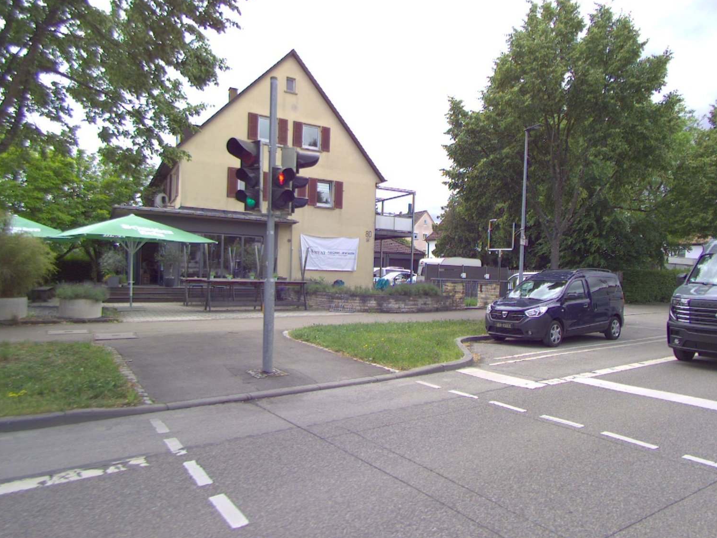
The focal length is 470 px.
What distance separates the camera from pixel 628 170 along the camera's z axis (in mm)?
17265

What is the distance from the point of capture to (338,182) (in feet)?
80.7

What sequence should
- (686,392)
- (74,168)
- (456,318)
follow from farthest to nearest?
(74,168), (456,318), (686,392)

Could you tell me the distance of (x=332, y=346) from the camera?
909cm

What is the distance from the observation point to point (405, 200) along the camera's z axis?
26.9 metres

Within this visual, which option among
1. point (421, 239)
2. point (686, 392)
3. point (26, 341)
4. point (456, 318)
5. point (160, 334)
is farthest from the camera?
point (421, 239)

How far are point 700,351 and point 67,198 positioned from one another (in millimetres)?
24397

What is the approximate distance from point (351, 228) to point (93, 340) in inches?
673

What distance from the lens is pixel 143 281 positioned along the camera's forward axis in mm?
21590

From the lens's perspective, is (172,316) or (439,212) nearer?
(172,316)

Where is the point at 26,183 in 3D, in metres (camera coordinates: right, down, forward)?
(-14.23, -3.53, 19.98)

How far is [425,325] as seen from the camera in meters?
12.7

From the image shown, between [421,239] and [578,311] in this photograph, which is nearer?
[578,311]

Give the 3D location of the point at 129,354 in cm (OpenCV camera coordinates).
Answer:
(-381, 137, 776)

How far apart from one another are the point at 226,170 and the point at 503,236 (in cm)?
2217

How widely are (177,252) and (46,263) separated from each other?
844 cm

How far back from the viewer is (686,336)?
9.00 m

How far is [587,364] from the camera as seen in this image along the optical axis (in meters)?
8.45

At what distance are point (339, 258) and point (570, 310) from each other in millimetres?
14584

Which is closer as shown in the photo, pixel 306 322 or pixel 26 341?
pixel 26 341

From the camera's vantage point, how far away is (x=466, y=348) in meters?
10.2

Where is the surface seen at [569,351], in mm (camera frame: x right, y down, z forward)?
(4320, 1627, 9659)

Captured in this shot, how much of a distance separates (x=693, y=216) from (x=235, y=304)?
26183 millimetres
